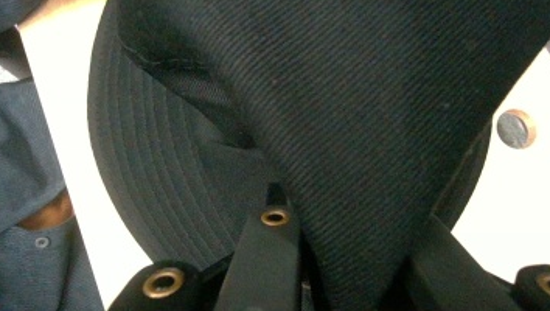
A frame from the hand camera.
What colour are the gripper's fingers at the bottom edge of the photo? Black
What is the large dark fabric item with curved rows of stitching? It is a dark hat with a stitched brim.
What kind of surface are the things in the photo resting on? They are resting on a plain white surface.
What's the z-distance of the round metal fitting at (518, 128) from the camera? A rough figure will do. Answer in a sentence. The round metal fitting at (518, 128) appears at a camera distance of 0.38 m.
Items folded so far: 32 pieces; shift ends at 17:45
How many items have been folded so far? 32 pieces
